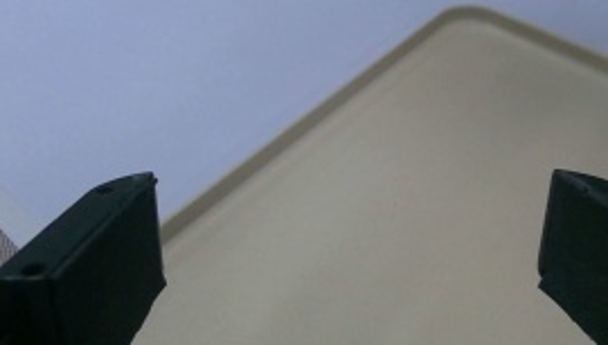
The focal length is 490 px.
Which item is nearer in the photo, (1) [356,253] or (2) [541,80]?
(1) [356,253]

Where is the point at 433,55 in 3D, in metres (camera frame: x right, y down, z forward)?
(0.098, -0.088, 0.365)

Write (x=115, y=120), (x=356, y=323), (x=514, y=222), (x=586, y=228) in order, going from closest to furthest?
(x=586, y=228)
(x=356, y=323)
(x=514, y=222)
(x=115, y=120)

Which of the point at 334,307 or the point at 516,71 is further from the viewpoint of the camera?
the point at 516,71

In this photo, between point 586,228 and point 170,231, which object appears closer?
point 586,228

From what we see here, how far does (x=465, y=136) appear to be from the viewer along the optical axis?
0.309 meters

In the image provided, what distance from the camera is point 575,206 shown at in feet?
0.290

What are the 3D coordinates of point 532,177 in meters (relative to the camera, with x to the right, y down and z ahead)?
(0.136, 0.003, 0.288)

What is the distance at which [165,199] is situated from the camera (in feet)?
0.915

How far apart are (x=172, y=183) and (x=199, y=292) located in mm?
75

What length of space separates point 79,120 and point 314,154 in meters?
0.156

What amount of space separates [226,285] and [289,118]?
0.126 meters

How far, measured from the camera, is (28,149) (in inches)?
11.89

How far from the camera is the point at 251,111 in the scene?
32.8cm

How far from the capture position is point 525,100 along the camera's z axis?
0.333m

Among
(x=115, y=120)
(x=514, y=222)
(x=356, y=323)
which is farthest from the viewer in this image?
(x=115, y=120)

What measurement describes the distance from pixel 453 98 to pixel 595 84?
0.109 meters

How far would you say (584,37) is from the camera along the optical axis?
0.388 metres

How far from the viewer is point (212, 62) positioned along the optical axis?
363 mm

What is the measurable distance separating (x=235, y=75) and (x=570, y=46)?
0.252 m

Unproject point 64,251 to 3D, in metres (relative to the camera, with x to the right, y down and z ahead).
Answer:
(-0.033, 0.011, 0.068)

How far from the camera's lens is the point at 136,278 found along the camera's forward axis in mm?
85

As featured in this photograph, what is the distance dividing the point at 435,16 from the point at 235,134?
190 millimetres
